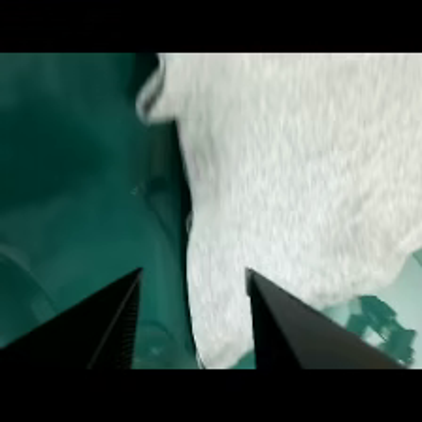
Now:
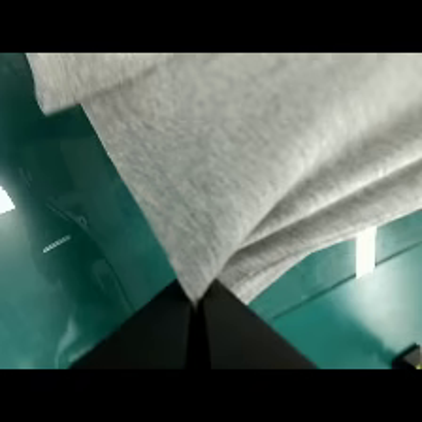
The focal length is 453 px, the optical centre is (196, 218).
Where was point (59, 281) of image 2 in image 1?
out of view
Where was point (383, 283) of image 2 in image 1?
out of view
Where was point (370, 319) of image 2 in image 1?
out of view
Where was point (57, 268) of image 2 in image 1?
out of view
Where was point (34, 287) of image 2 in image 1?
out of view
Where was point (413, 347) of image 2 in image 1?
out of view
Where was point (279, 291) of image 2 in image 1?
out of view
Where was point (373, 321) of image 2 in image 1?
out of view
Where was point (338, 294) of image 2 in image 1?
out of view
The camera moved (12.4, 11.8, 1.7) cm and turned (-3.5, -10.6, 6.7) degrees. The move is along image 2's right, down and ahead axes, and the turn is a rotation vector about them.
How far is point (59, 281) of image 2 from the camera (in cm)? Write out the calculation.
Same point in image 1: out of view, so can't triangulate
Estimated depth ≈ 30.0 cm
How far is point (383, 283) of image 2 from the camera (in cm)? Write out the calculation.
Same point in image 1: out of view, so can't triangulate
Estimated depth ≈ 43.6 cm
